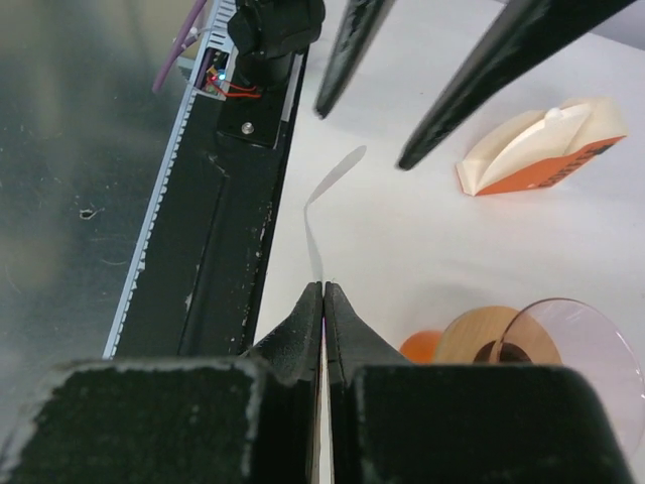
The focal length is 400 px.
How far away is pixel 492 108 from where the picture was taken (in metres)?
0.580

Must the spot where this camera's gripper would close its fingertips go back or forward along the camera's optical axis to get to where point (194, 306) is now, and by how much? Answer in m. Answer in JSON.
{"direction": "forward", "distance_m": 0.268}

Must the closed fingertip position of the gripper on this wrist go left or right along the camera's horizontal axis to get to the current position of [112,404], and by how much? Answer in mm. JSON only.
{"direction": "left", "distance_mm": 16}

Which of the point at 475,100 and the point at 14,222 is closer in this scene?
the point at 475,100

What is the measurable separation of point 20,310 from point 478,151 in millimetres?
550

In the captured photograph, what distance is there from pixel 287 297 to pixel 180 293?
0.114 m

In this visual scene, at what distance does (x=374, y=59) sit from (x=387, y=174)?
0.177 metres

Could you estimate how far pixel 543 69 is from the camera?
2.054 ft

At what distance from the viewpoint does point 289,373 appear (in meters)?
0.069

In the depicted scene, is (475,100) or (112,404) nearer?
(112,404)

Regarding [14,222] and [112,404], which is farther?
[14,222]

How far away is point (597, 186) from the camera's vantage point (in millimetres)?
586

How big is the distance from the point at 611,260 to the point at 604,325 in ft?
1.139

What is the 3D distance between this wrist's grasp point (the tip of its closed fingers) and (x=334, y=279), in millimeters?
313

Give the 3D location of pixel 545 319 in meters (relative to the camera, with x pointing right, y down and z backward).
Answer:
(0.173, 0.059, -0.310)

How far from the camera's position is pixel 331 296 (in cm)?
12.3

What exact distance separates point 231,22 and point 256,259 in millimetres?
252

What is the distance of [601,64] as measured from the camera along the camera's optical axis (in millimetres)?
658

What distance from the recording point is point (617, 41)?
69.7 centimetres

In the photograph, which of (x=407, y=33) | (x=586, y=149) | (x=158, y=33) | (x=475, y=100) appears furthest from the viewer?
(x=407, y=33)

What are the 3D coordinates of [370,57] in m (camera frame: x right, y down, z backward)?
(0.061, -0.264, -0.555)

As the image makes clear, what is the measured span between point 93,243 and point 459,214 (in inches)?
17.17

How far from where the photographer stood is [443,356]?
0.317 metres

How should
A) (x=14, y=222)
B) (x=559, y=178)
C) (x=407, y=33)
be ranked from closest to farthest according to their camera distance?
(x=14, y=222) < (x=559, y=178) < (x=407, y=33)

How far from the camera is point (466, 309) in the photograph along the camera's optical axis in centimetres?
48.7

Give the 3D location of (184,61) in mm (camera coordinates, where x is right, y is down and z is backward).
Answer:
(-179, -231, -492)

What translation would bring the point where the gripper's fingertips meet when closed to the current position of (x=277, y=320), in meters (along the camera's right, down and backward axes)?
(-0.053, 0.067, -0.287)
